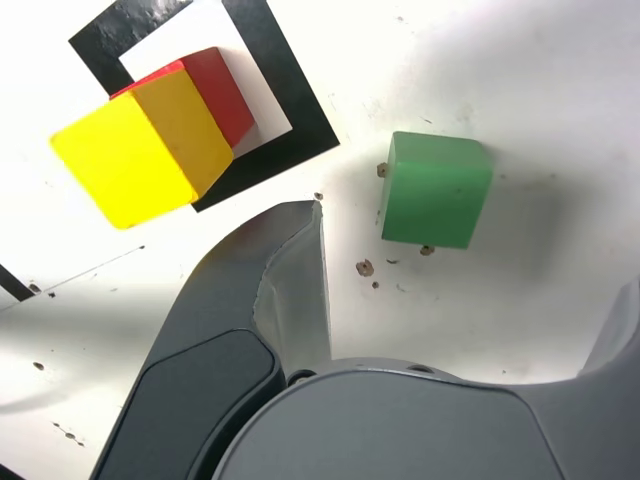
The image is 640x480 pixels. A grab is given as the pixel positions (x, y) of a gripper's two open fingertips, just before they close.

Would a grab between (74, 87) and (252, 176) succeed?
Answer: Yes

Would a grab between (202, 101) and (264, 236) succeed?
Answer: No

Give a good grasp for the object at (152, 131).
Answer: [[79, 75], [240, 196]]

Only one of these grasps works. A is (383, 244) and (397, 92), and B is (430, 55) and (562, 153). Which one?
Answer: A

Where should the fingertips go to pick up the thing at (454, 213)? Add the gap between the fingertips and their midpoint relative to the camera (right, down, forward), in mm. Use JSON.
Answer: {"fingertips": [[340, 177], [518, 181]], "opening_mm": 86, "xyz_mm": [55, -30, 194]}

